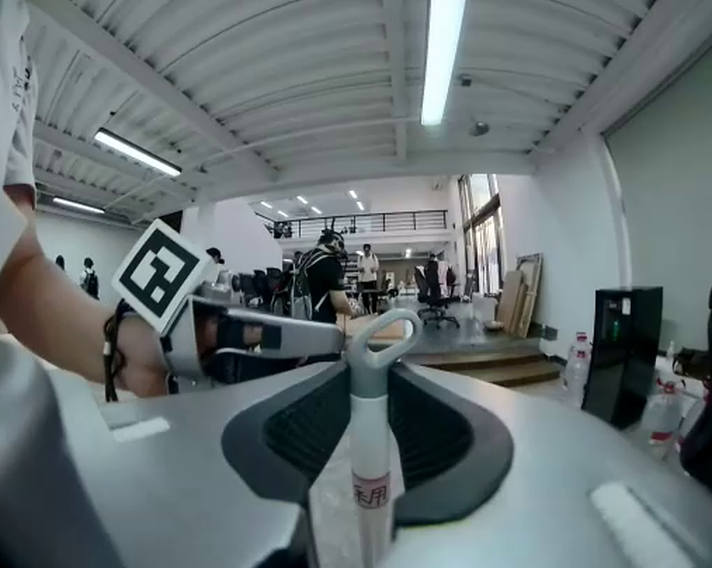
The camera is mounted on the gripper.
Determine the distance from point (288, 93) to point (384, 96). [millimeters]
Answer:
860 mm
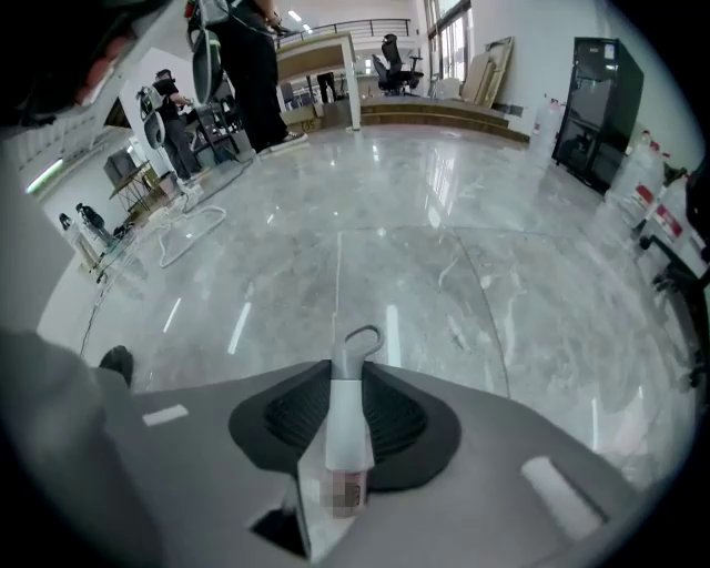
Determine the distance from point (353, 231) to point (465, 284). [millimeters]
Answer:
173 mm
